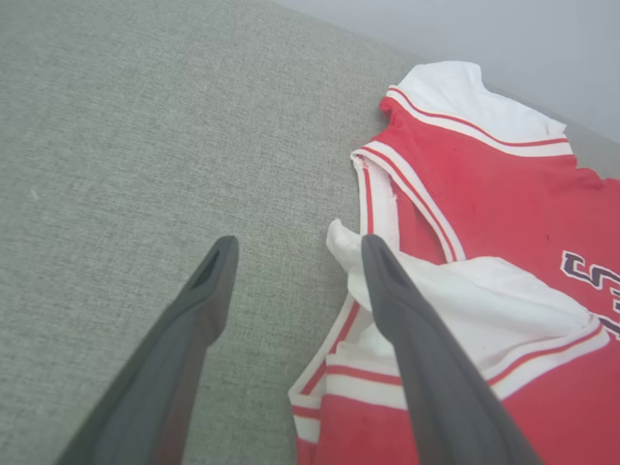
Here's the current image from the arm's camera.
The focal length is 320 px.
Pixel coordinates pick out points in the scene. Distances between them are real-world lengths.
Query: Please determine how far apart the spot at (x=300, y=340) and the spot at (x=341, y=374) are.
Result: About 24 mm
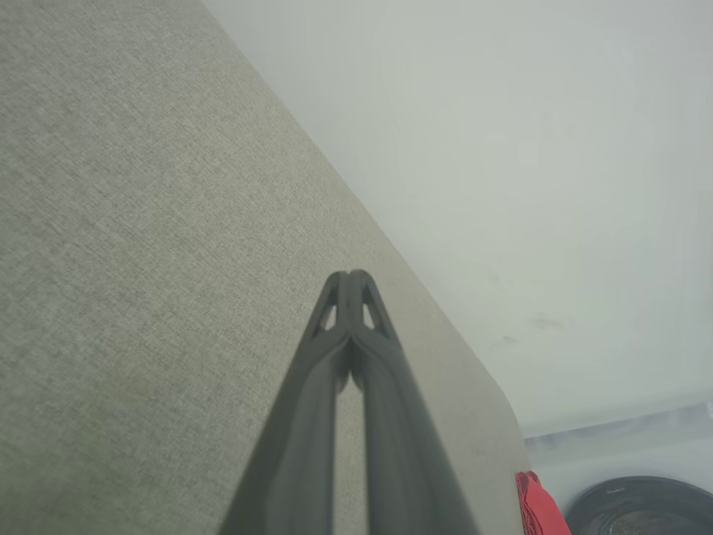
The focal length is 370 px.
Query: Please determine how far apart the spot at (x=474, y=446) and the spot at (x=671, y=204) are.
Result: About 581 mm
